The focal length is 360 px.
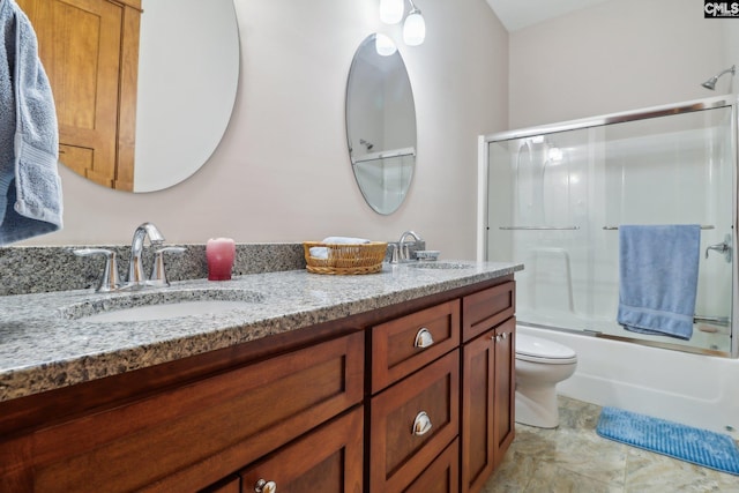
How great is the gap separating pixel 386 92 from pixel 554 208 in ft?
5.47

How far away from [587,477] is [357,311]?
1.43 m

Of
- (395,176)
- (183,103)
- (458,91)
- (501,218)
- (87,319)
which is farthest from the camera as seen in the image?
(501,218)

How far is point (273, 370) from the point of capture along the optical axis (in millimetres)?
517

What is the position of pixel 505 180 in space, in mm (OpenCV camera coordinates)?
(1025, -497, 2738)

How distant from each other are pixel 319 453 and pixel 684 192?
2.69 meters

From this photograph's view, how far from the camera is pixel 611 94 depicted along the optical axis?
102 inches

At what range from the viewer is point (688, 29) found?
2330mm

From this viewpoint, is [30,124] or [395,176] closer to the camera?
[30,124]

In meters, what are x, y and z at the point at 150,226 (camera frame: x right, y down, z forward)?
(-0.48, -0.04, 0.79)

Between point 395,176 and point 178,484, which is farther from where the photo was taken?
point 395,176

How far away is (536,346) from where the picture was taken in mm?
1834

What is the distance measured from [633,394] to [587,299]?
70 cm

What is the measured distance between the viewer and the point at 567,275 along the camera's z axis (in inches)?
103

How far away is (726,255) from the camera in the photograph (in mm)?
1900

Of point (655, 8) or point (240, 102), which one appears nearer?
point (240, 102)

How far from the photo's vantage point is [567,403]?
6.94 feet

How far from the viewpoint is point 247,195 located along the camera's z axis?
1112 millimetres

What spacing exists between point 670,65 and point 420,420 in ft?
9.51

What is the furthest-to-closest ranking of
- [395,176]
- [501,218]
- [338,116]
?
[501,218] → [395,176] → [338,116]

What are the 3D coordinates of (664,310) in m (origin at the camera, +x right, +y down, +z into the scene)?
(1.59, 0.34, 1.95)

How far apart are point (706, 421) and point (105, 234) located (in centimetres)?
263

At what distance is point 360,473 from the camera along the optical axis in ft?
2.24
